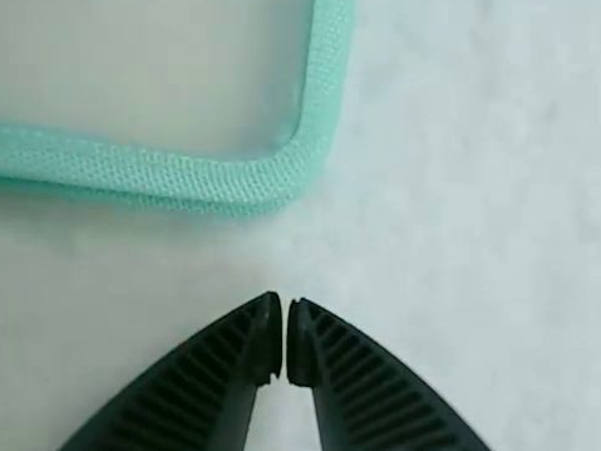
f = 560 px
(1) what's the real distance the spot at pixel column 246, row 106 to the spot at pixel column 246, row 53
Give it in cm. Just the number.
Solution: 1.5
(2) Are the camera and the spot at pixel column 213, row 62 separated by more than 11 cm? (Y/N)
Solution: Y
(3) Camera-to-spot at pixel column 129, row 57 range in cm? Just the number.
Solution: 16.1
(4) Determine the distance from the spot at pixel column 513, row 29 to the spot at pixel column 213, row 62. Give it in cm. Just the number.
Solution: 9.8
(5) The spot at pixel column 240, row 323 — depth in cm? Just the number.
Solution: 12.6
(6) From this vantage point, how far off is the spot at pixel column 246, row 106 in cm? Just the number.
Solution: 16.3
(7) For this image, determine the depth of the spot at pixel column 541, row 256. Give it in cm. Just the number.
Solution: 17.3
